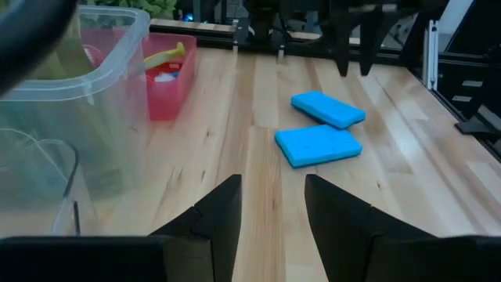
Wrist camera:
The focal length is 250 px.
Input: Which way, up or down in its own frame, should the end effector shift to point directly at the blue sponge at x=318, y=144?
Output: down
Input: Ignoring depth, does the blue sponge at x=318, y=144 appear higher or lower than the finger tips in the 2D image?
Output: higher
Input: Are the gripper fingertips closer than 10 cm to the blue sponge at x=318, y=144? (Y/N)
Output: N
